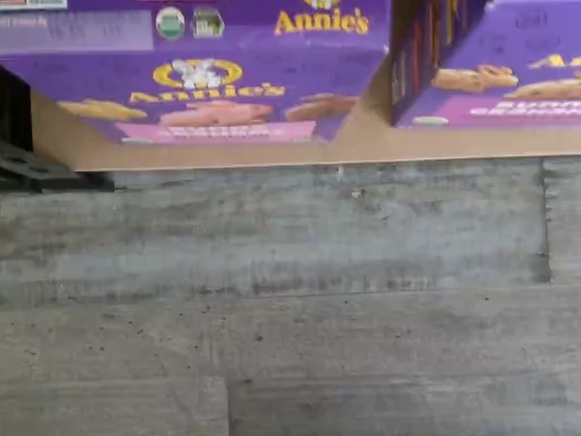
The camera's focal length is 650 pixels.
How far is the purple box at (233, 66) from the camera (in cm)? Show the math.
Physical size: about 13.4 cm
Endpoints: (5, 66), (378, 66)
Size in the image = 378 - 5 = 373 px
Distance = focal length * physical size / size in the image = 650 * 13.4 / 373 = 23.4 cm
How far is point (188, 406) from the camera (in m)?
0.487
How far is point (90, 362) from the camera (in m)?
0.492
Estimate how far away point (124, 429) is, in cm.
48.9
